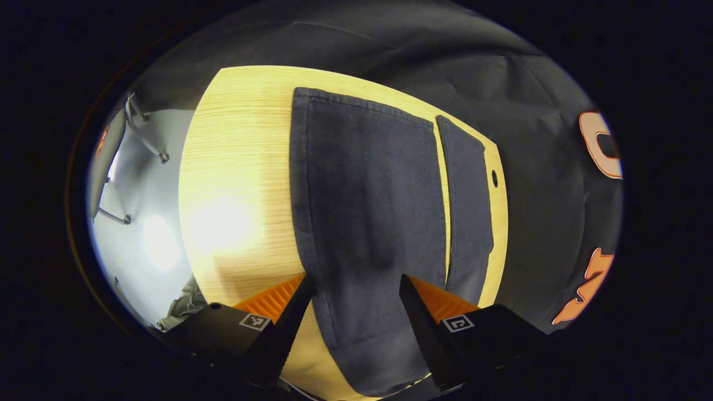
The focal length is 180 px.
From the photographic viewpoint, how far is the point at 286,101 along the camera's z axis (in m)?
0.148

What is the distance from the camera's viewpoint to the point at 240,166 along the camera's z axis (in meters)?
0.129

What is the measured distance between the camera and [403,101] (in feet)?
0.780

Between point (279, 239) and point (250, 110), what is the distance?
5.72 inches

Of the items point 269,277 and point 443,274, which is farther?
point 443,274

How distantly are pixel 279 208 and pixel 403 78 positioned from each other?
0.875 meters

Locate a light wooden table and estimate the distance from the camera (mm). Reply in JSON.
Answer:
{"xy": [239, 184], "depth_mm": 128}

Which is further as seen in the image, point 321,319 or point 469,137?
point 469,137

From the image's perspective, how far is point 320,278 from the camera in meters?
0.153

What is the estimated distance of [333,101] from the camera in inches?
6.74

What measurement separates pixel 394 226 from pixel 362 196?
56 millimetres

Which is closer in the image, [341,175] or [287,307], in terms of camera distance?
[287,307]

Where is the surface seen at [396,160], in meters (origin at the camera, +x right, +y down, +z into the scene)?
(0.049, -0.061, 0.209)

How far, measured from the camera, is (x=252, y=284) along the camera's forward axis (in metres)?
0.126

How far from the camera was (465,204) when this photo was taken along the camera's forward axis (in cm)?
29.1

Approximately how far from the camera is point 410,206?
216 millimetres

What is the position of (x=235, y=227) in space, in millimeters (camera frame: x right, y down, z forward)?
(-102, 23, 125)

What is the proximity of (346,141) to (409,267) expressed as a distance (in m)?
0.187
